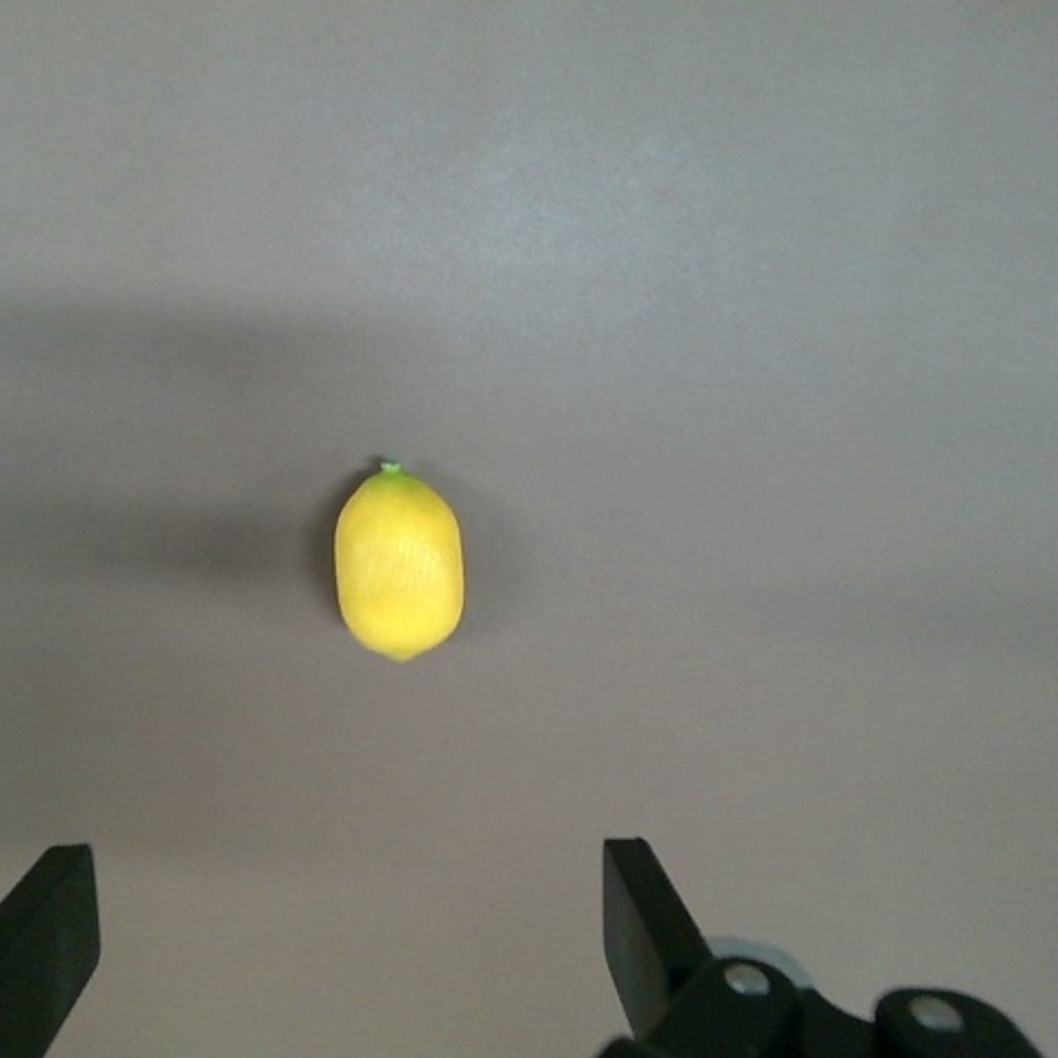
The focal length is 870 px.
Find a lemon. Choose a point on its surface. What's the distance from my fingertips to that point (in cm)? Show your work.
Where the fingertips would meet: pixel (351, 852), depth: about 16.4 cm
Lemon: pixel (395, 535), depth: about 37.8 cm
Ahead = object depth - fingertip depth = 37.8 - 16.4 = 21.4 cm
Right of the fingertips: about 0.5 cm
Down from the fingertips: about -6.1 cm
Total distance = sqrt(ahead^2 + right^2 + down^2) = sqrt(21.4^2 + 0.5^2 + (-6.1)^2) = 22.3 cm
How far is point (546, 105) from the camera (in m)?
0.38
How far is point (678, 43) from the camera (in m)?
0.37
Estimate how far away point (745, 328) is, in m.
0.41
